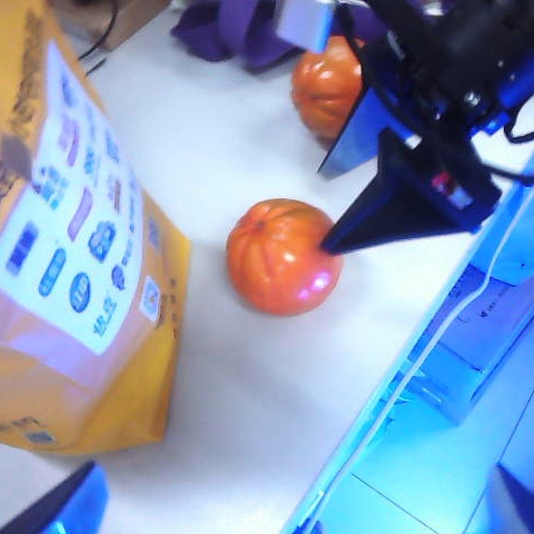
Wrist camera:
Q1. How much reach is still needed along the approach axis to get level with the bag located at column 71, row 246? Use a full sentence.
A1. The remaining forward travel before the fingers are even with the bag located at column 71, row 246 is 119 millimeters.

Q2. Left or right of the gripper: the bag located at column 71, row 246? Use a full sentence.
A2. To reach the bag located at column 71, row 246, the hand has to go left.

